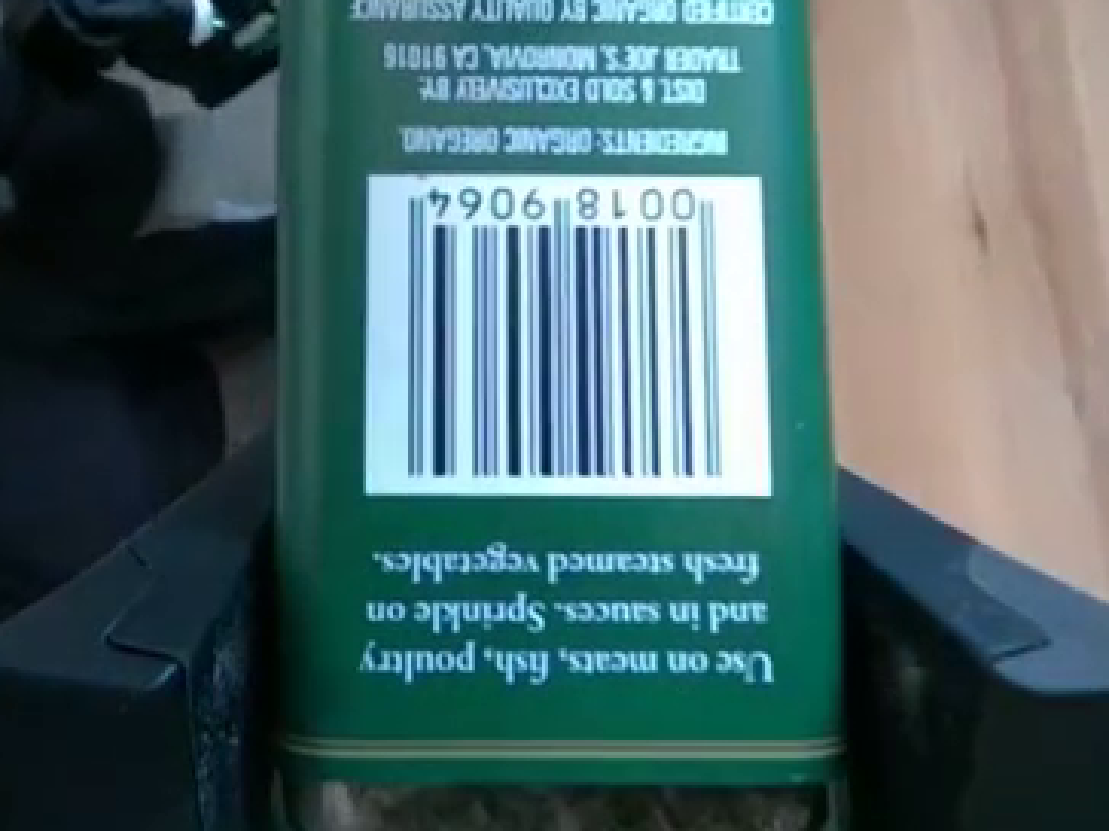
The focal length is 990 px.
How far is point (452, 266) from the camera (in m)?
0.078
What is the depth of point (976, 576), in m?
0.069
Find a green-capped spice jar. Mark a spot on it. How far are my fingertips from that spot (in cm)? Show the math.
Where the fingertips would meet: pixel (521, 457), depth: about 10.9 cm
Green-capped spice jar: pixel (562, 546), depth: about 7.5 cm
Forward = object depth - fingertip depth = 7.5 - 10.9 = -3.4 cm
Right of the fingertips: about 0.0 cm
Down from the fingertips: about 0.1 cm
Straight-line distance = sqrt(forward^2 + right^2 + down^2) = sqrt((-3.4)^2 + 0.0^2 + 0.1^2) = 3.4 cm
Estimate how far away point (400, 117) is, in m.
0.079
